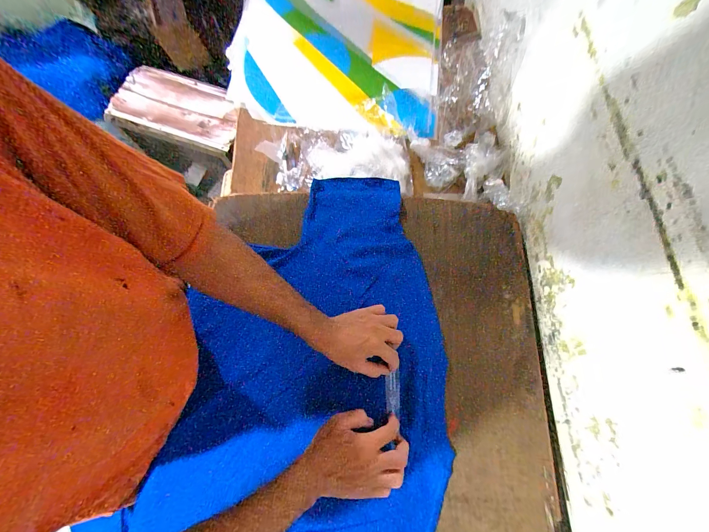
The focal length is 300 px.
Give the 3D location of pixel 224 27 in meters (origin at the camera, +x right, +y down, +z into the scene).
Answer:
(-0.506, -0.925, 1.170)

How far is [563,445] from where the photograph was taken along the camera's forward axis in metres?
0.49

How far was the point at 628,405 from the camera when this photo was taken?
1.229 ft

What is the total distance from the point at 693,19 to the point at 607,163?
5.82 inches

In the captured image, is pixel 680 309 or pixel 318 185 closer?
pixel 680 309

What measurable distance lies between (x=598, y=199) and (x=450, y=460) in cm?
43.7

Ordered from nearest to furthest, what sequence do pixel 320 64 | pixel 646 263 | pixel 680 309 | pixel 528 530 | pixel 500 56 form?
1. pixel 680 309
2. pixel 646 263
3. pixel 528 530
4. pixel 500 56
5. pixel 320 64

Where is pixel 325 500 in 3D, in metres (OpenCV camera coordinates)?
(-0.044, 0.349, 0.448)

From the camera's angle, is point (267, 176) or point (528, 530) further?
point (267, 176)

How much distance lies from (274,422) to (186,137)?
3.007 feet

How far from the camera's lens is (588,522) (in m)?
0.44

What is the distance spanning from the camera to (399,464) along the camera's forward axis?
1.356 ft

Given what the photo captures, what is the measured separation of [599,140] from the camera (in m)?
0.41

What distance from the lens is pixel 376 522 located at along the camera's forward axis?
17.16 inches

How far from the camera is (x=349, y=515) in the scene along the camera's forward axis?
439mm

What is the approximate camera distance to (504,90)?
2.130 feet

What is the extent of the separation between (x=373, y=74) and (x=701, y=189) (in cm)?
68.6

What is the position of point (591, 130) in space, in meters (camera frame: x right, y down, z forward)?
(0.338, -0.194, 0.430)

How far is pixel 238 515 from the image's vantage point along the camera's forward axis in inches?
13.39

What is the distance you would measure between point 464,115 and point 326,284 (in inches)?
19.02

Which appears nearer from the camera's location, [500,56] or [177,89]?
[500,56]

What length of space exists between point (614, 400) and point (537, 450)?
141 mm

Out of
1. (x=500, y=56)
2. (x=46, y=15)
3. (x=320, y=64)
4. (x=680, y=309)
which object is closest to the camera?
(x=680, y=309)
